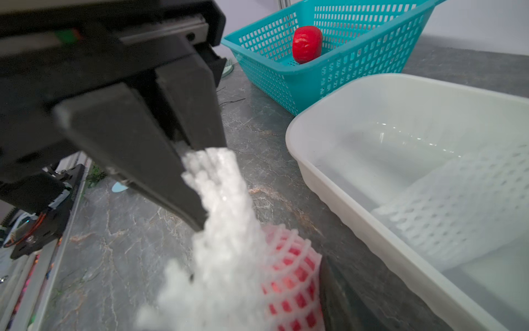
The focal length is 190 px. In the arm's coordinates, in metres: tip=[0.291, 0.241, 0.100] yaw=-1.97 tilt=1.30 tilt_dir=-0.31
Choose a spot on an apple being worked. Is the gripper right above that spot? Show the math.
Apple being worked: pixel (307, 40)
Going straight down, the gripper lands at: (295, 307)
Gap right in the image ≈ 0.082 m
Gap up in the image ≈ 0.422 m
Image right, in the arm's axes = (cos(yaw), sin(yaw)) = (cos(-1.97), sin(-1.97)) = (-0.389, -0.921)
Image up, in the arm's axes = (-sin(yaw), cos(yaw)) = (0.921, -0.389)
Move = gap right × image right + gap up × image up = 0.082 × (-0.389, -0.921) + 0.422 × (0.921, -0.389) = (0.357, -0.240) m
Target = tip + move = (0.291, 0.241) + (0.357, -0.240) = (0.648, 0.001) m
Length of the move = √(0.357² + (-0.240)²) = 0.430 m
Lined up (within 0.02 m)? 0.430 ≥ 0.02, so no
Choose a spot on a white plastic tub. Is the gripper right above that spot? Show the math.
White plastic tub: pixel (372, 139)
Going straight down, the gripper lands at: (295, 307)
Gap right in the image ≈ 0.118 m
Gap up in the image ≈ 0.158 m
Image right, in the arm's axes = (cos(yaw), sin(yaw)) = (cos(-1.97), sin(-1.97)) = (-0.389, -0.921)
Image up, in the arm's axes = (-sin(yaw), cos(yaw)) = (0.921, -0.389)
Move = gap right × image right + gap up × image up = 0.118 × (-0.389, -0.921) + 0.158 × (0.921, -0.389) = (0.100, -0.170) m
Target = tip + move = (0.291, 0.241) + (0.100, -0.170) = (0.391, 0.071) m
Length of the move = √(0.100² + (-0.170)²) = 0.197 m
Lined up (within 0.02 m)? 0.197 ≥ 0.02, so no
